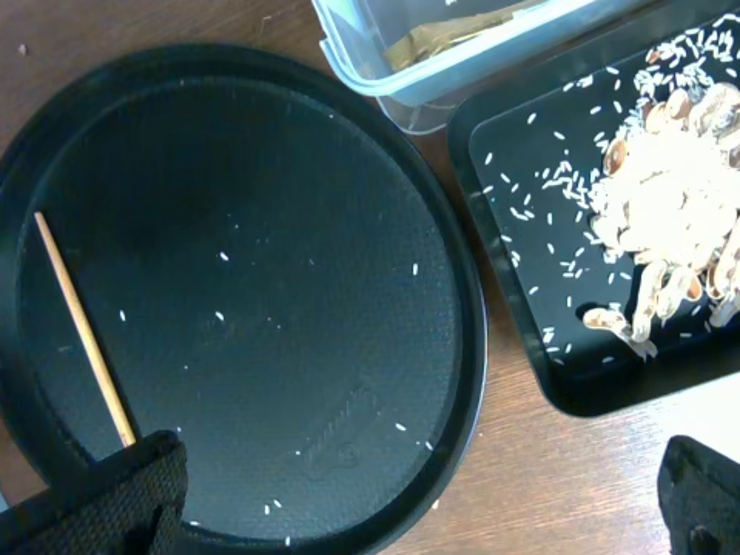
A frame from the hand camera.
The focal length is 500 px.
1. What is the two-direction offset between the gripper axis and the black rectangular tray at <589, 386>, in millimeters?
It's 102 millimeters right and 115 millimeters down.
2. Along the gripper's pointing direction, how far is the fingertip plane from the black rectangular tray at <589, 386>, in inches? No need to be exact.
Approx. 7 inches.
